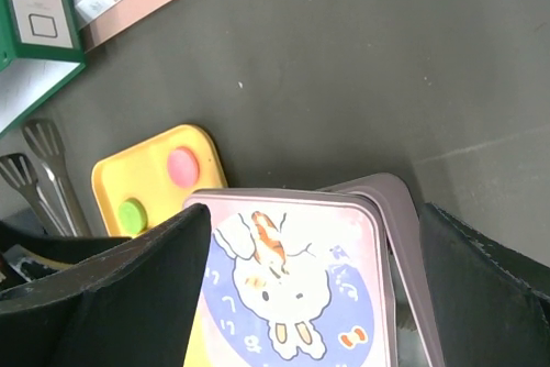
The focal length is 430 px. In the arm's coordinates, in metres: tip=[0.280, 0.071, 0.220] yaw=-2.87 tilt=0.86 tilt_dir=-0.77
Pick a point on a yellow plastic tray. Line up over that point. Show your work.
Yellow plastic tray: at (133, 173)
Going straight down, the gripper lands at: (454, 143)
Gap right in the picture: about -0.373 m
Gap up in the picture: about -0.063 m
Picture right, in the arm's axes = (cos(yaw), sin(yaw)) = (cos(-2.87), sin(-2.87)) = (-0.963, -0.268)
Picture up, in the arm's axes = (-sin(yaw), cos(yaw)) = (0.268, -0.963)
Move = gap right * picture right + gap up * picture up = -0.373 * (-0.963, -0.268) + (-0.063) * (0.268, -0.963) = (0.342, 0.161) m
New position = tip + move = (0.280, 0.071) + (0.342, 0.161) = (0.622, 0.232) m
Distance to move = sqrt(0.342^2 + 0.161^2) = 0.378 m
Lined up already (within 0.02 m)? 0.378 >= 0.02, so no
